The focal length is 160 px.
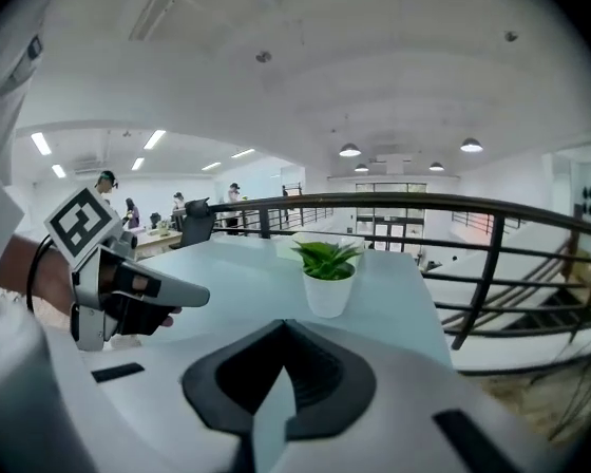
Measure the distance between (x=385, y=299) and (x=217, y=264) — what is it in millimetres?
599

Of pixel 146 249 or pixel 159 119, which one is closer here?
pixel 146 249

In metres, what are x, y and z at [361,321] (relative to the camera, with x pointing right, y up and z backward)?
(0.134, -0.168, -0.284)

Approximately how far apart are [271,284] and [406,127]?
6105mm

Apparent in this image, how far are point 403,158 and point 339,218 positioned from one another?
4.072 meters

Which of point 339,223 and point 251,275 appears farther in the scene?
point 339,223

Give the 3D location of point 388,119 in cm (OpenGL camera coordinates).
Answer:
(274.0, 339.4, -372.3)

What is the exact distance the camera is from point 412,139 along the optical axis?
4566mm

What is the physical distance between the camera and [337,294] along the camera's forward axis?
0.939 ft

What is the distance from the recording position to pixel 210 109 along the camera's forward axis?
1.865m

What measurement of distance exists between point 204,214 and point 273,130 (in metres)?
3.132

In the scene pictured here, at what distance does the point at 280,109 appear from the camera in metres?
3.299

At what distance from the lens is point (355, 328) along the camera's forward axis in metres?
0.268

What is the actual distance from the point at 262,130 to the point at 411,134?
490.8 cm

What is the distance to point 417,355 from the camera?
186 millimetres

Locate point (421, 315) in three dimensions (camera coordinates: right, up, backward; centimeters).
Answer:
(27.2, -16.4, -27.1)

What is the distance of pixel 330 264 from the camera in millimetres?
305

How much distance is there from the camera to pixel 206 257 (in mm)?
692

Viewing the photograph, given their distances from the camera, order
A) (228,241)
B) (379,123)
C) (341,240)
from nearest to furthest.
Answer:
(341,240)
(228,241)
(379,123)

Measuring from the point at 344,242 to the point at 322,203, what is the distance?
1.025ft

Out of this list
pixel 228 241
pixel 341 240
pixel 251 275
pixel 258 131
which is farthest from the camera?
pixel 258 131

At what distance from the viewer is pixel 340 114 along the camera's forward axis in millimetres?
3785
